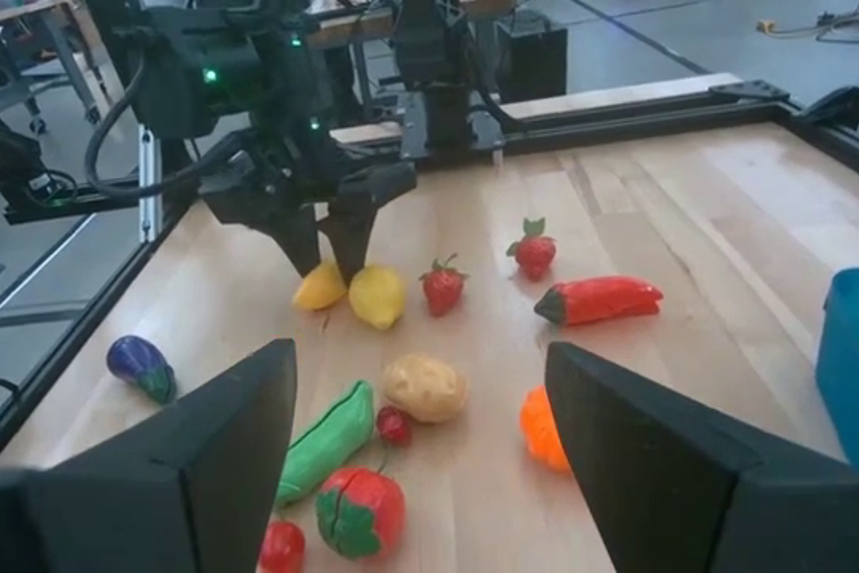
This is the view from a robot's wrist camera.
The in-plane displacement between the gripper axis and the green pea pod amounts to 3.4 cm to the left and 13.3 cm down.
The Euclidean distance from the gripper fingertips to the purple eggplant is 34.0 cm.
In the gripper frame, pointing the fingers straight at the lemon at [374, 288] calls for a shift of 1.4 cm to the left and 9.2 cm down.
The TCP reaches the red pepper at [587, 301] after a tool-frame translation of 13.6 cm to the right, 8.3 cm down and 23.8 cm forward.
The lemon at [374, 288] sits 30.0 cm from the gripper's fingertips.
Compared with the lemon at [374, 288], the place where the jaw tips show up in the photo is lower.
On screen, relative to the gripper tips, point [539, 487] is lower.
